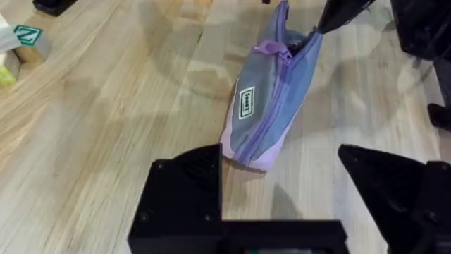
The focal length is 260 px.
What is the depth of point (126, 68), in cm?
35.2
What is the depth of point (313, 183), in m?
0.329
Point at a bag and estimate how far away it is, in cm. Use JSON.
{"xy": [271, 106], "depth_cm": 26.4}
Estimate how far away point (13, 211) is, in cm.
24.6
